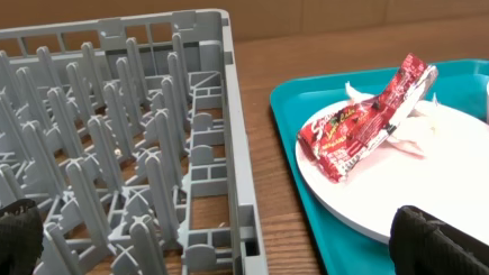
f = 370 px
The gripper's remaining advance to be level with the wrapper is 8 inches.
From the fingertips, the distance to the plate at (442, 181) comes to 11 inches.
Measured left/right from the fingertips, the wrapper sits 5 inches right.
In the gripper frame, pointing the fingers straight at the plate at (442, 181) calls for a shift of 7 inches right and 5 inches down.
